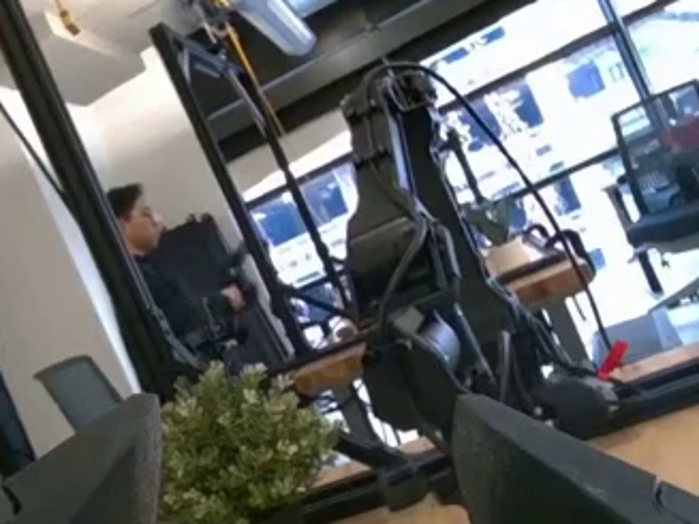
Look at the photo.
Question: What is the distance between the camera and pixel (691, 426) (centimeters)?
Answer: Looks like 67.4 centimeters.

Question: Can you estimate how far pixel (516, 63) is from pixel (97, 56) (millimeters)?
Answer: Close to 2495 millimeters.

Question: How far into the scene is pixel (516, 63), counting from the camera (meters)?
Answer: About 4.435 meters from the camera.

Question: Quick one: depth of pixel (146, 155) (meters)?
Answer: Depth: 4.157 meters.

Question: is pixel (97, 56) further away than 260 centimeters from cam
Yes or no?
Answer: Yes.

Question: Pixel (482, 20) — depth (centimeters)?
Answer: Estimated at 446.1 centimeters.

